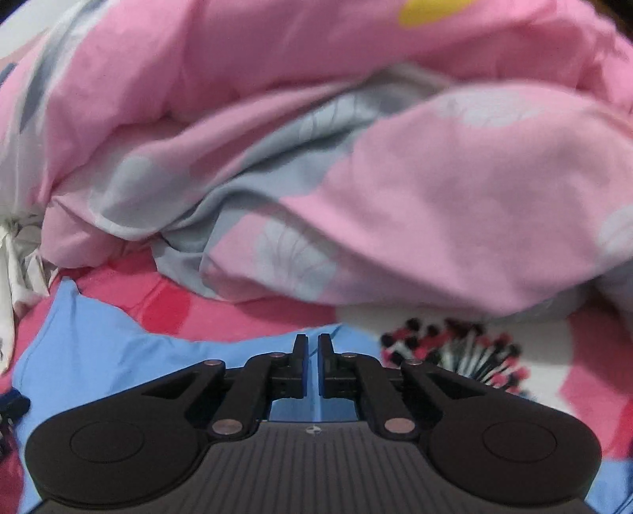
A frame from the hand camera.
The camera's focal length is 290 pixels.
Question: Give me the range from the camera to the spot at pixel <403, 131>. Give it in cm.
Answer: 13.6 centimeters

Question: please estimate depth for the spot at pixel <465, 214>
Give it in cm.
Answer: 13.0 centimeters

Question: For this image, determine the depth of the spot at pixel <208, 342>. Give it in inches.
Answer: 7.6 inches

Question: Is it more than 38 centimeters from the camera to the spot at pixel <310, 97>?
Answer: no

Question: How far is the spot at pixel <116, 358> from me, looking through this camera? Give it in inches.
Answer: 7.1 inches

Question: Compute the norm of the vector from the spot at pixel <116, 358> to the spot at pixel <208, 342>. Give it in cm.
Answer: 7.8 centimeters

